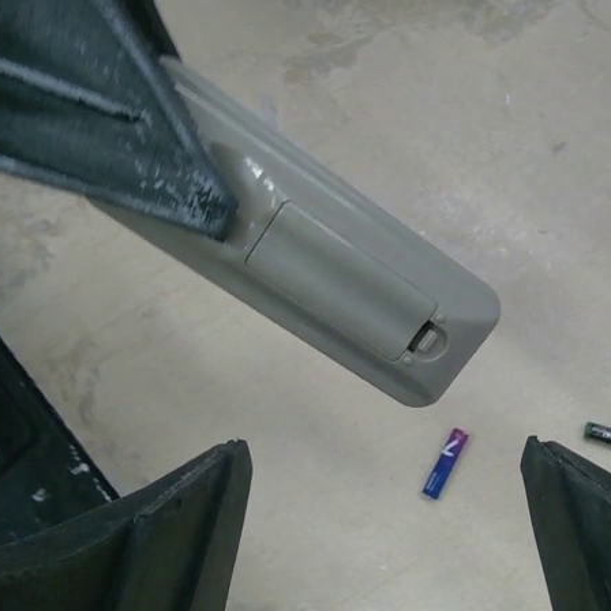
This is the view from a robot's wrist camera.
Which direction, left or right as seen in the image, should the bluish-purple battery seen at column 458, row 437 be nudged to get it farther from the gold-tipped battery seen at column 599, row 433?
[A] left
[B] right

A

Relative to the gold-tipped battery seen at column 599, row 433, does the gripper go toward or away from it when sliding slightly left in the camera's view?
[A] toward
[B] away from

B

If this photo were rotated 360 degrees, which side would the bluish-purple battery seen at column 458, row 437 be on, left or right?
[A] right
[B] left

A

